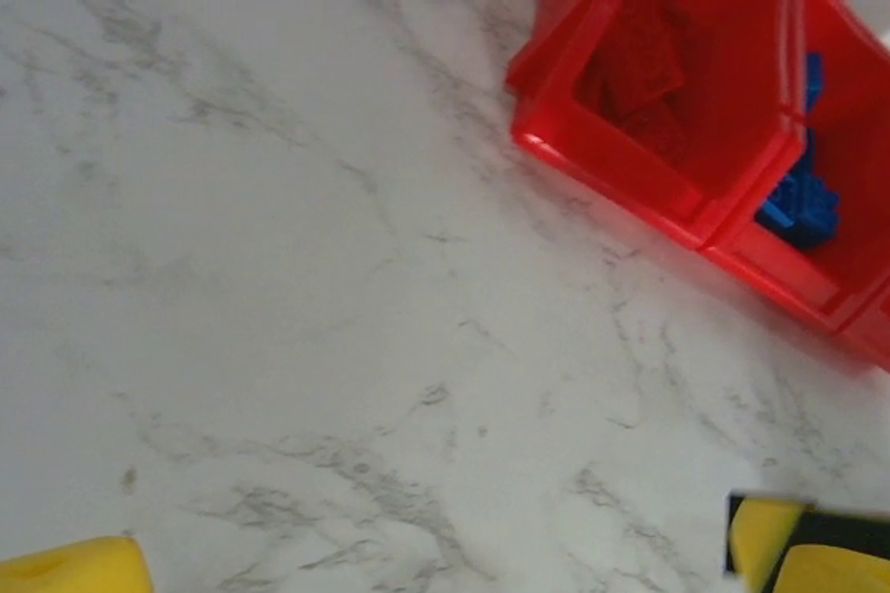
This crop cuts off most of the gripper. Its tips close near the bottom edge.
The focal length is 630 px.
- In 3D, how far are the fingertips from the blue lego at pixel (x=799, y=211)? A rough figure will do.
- 37 centimeters.
